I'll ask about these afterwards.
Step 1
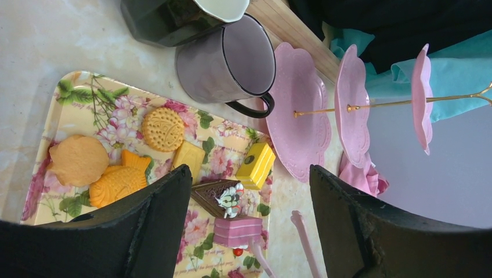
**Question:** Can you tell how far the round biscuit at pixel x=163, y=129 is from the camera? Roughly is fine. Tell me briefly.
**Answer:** About 10 inches.

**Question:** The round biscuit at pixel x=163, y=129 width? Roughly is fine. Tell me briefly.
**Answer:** roughly 2 inches

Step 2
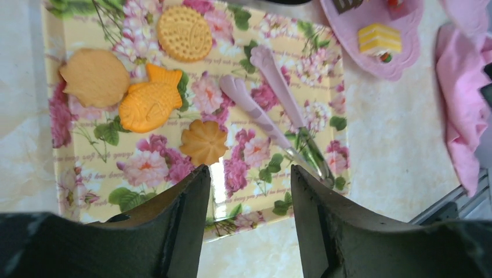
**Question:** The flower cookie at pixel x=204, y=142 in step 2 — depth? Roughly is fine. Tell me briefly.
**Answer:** That's 9 inches.

